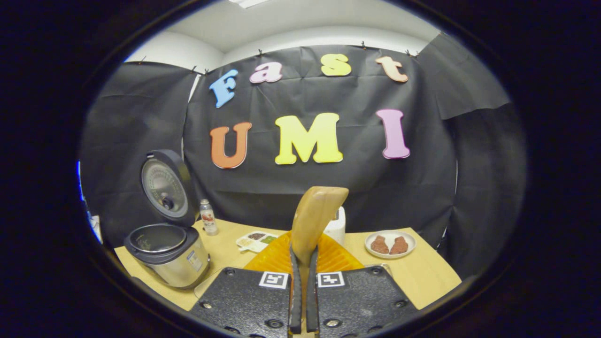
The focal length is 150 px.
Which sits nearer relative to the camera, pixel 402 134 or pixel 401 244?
pixel 401 244

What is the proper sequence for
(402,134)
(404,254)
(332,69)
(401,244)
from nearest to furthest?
(404,254) → (401,244) → (402,134) → (332,69)

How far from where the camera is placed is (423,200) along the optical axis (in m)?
0.66

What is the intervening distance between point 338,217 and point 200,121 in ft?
3.61

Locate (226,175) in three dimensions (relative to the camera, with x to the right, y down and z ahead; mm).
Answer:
(-448, 22, 837)

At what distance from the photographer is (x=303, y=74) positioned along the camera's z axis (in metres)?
0.78

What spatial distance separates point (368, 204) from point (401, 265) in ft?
1.50

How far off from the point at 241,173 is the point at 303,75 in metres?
0.79

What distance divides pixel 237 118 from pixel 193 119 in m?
0.42

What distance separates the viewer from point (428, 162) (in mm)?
637

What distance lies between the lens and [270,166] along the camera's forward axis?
2.663ft

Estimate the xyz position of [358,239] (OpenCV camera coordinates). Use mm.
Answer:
(243, 317, 536)

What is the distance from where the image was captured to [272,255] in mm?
86

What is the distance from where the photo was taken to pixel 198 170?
853 millimetres

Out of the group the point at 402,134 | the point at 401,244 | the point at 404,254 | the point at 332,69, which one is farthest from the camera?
the point at 332,69

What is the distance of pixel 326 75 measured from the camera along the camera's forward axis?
75.3 centimetres

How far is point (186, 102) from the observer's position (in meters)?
0.82

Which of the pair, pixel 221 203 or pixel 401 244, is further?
pixel 221 203

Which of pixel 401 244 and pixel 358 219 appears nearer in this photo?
pixel 401 244

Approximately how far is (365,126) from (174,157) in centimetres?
83.5

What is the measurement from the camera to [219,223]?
2.380 ft

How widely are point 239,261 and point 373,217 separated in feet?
2.29

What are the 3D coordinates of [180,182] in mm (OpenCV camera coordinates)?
(-292, 30, 282)
